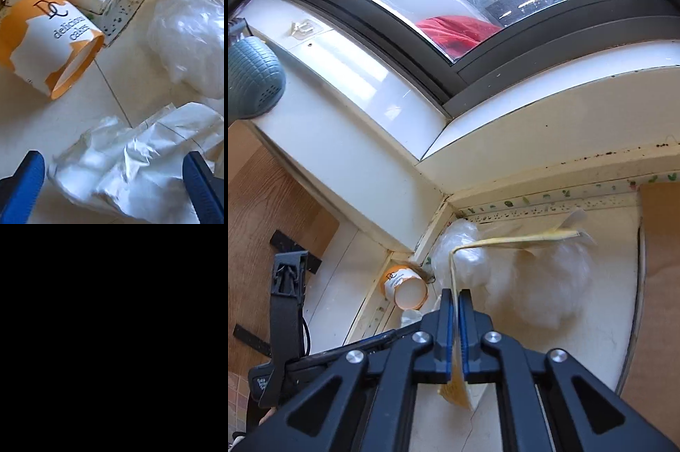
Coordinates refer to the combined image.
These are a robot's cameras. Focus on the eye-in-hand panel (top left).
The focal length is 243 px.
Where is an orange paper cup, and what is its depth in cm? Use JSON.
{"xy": [48, 48], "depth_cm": 11.3}
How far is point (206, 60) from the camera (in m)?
0.127
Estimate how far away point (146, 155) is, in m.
0.111
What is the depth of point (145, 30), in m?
0.186
